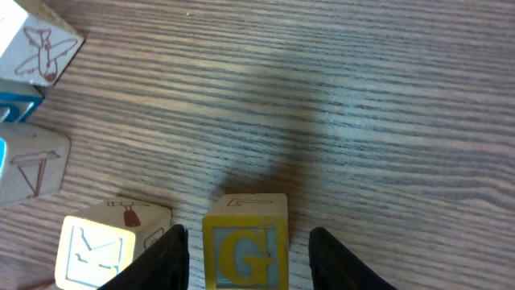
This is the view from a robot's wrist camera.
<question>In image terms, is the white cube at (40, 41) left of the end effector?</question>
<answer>Yes.</answer>
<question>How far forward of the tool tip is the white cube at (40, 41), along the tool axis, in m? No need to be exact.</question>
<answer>0.05 metres.</answer>
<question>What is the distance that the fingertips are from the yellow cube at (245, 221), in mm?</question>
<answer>14 millimetres.</answer>
